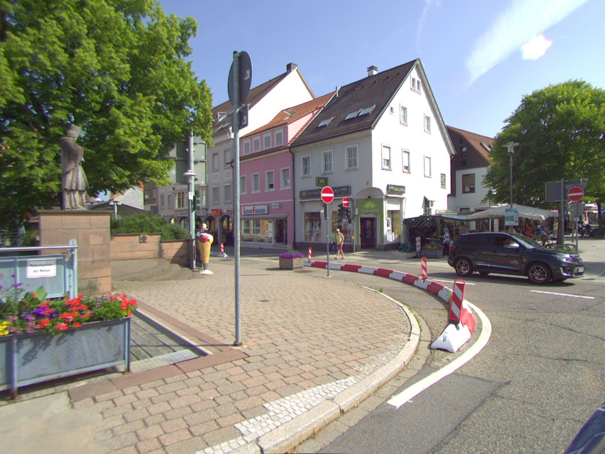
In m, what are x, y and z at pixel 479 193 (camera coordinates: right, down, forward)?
(15.71, -2.86, 32.99)

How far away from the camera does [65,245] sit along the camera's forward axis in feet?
23.1

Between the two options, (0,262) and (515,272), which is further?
(515,272)

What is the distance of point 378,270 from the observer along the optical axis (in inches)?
555

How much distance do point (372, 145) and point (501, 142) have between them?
7.44m

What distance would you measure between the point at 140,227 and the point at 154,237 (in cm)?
69

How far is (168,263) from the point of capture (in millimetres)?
13151

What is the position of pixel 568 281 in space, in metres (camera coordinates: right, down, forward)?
(8.44, 1.66, 11.80)

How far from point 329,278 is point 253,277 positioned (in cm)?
251

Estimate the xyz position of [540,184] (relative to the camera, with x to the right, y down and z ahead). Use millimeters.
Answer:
(13491, -2335, 21028)

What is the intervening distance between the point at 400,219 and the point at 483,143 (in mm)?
14840

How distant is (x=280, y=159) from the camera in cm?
3021

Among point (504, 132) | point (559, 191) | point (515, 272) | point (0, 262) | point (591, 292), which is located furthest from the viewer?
point (504, 132)

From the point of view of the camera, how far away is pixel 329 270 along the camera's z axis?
15.5 m

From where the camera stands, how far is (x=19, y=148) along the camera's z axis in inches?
480

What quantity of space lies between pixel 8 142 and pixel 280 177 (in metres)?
19.8

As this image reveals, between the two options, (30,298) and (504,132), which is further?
(504,132)

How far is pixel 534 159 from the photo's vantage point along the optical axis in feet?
65.8

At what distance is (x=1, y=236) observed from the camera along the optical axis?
14319 millimetres

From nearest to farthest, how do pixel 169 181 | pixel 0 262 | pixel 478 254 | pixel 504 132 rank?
pixel 0 262, pixel 478 254, pixel 169 181, pixel 504 132

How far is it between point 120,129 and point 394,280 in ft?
34.0

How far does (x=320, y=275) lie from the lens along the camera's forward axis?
14133 millimetres

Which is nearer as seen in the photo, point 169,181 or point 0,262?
point 0,262
